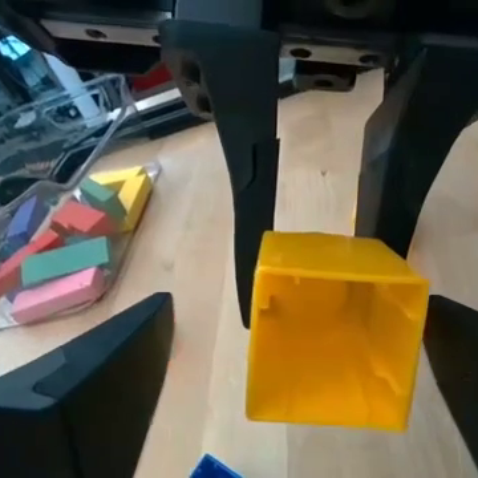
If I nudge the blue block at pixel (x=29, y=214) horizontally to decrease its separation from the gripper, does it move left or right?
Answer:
right
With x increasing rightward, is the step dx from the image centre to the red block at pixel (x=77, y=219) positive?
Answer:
no
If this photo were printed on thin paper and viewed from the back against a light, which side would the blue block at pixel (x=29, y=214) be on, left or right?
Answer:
right
